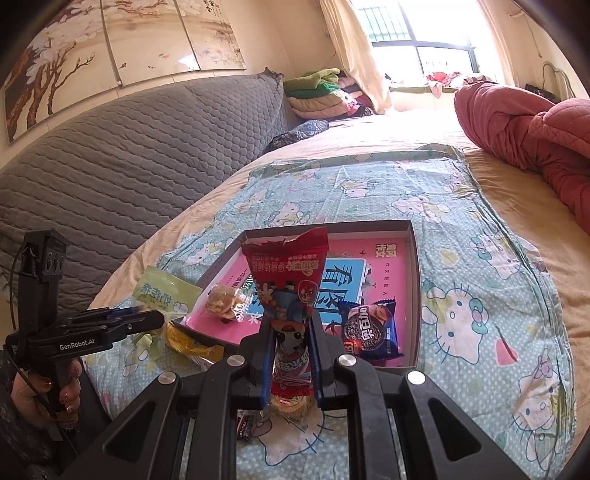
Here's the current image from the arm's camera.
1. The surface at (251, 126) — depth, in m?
1.13 metres
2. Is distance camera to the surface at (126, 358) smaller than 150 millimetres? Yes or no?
No
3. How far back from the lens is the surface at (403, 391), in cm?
6 centimetres
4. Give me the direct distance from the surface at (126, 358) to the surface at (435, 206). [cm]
60 centimetres
